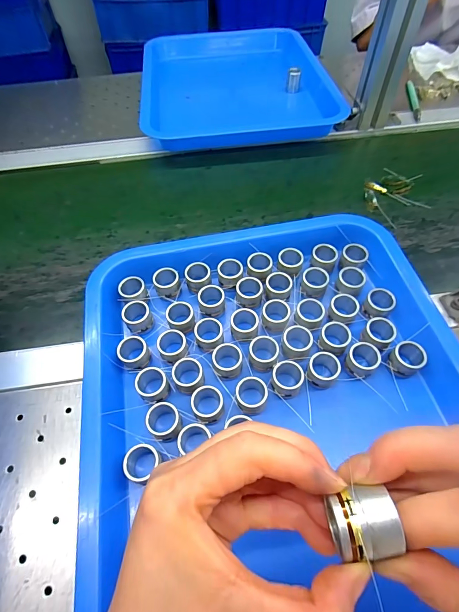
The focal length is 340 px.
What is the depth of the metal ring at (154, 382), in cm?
28.3
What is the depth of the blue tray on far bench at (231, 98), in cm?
60.2
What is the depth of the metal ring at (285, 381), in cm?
28.0
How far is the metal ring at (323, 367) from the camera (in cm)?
28.5
